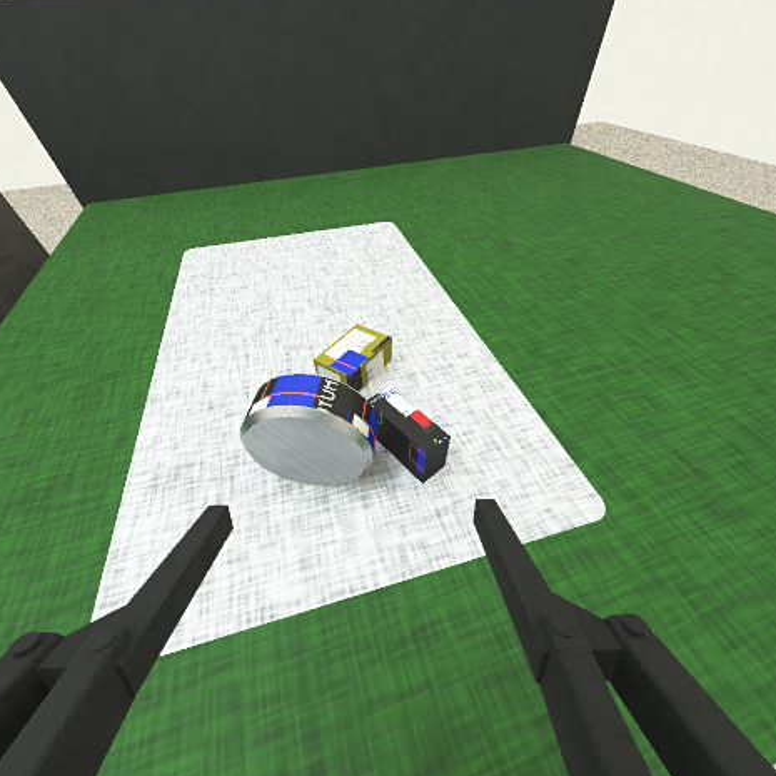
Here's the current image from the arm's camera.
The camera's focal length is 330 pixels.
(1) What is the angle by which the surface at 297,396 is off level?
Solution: 2 degrees.
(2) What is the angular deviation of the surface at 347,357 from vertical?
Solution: 90 degrees.
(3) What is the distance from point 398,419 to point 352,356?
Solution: 93 mm.
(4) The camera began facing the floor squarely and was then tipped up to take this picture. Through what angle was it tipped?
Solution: 45 degrees.
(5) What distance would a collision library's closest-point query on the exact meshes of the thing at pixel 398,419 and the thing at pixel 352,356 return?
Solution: 40 mm.
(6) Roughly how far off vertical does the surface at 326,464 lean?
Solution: 0 degrees.
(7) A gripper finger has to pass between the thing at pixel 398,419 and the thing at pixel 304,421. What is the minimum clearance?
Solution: 8 mm.
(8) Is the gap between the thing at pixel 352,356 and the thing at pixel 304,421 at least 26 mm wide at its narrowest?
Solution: Yes.
